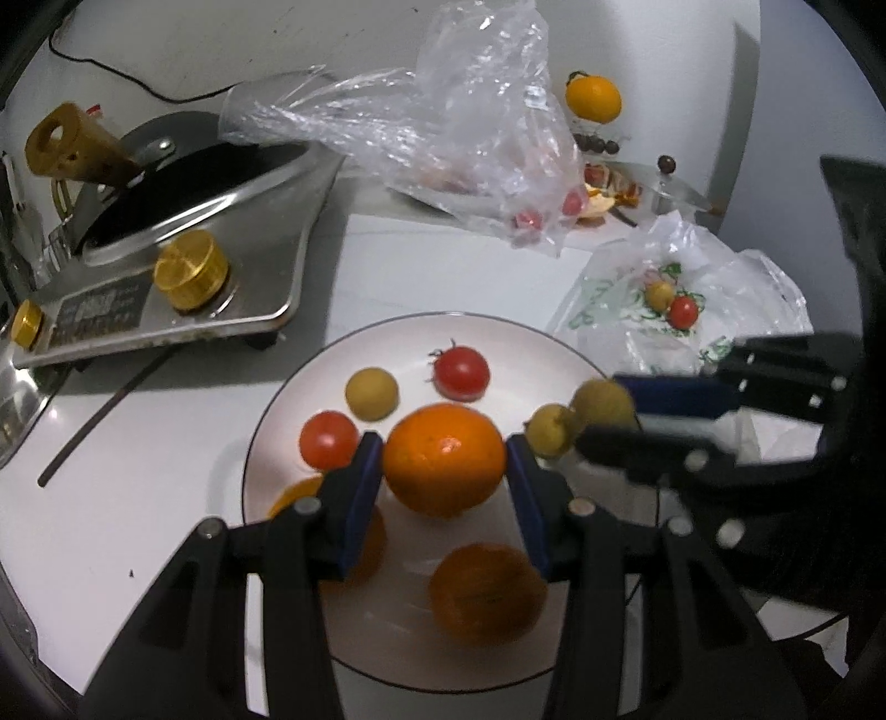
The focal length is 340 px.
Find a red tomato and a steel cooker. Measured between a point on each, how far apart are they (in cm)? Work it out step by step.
Red tomato: at (460, 373), depth ≈ 16.4 cm
Steel cooker: at (183, 266), depth ≈ 12.0 cm
Gap across the image ≈ 13.9 cm
Depth gap = 16.4 - 12.0 = 4.4 cm
Total distance = √(gap across the image² + depth gap²) = √(13.9² + 4.4²) = 14.6 cm
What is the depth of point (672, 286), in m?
0.240
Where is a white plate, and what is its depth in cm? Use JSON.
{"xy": [531, 344], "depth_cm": 17.8}
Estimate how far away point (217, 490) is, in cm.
13.9
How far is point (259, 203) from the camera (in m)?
0.194
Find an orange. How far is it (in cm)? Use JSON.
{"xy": [444, 458], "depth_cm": 10.1}
